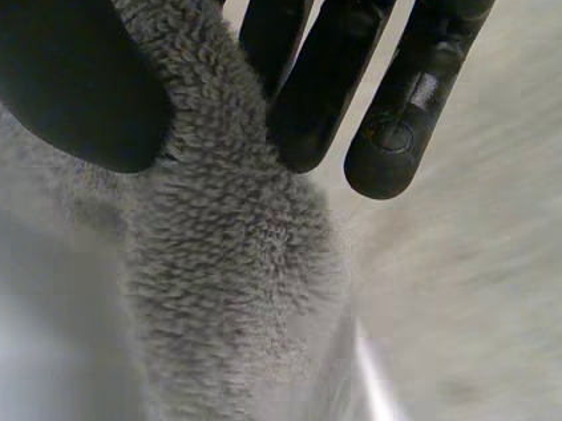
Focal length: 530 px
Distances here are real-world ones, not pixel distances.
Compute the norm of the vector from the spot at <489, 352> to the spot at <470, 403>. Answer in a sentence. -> Taking depth into account, the spot at <489, 352> and the spot at <470, 403> are 5.4 cm apart.
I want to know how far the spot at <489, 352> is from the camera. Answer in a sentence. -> In camera coordinates, the spot at <489, 352> has a depth of 54.3 cm.
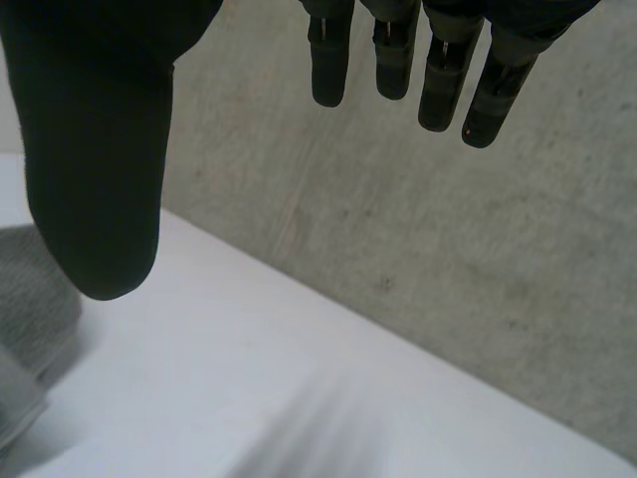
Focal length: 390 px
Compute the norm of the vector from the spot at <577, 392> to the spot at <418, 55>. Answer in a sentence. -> Taking depth into account, the spot at <577, 392> and the spot at <418, 55> are 56.5 cm apart.
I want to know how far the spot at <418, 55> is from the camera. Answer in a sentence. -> In camera coordinates, the spot at <418, 55> has a depth of 60.8 cm.
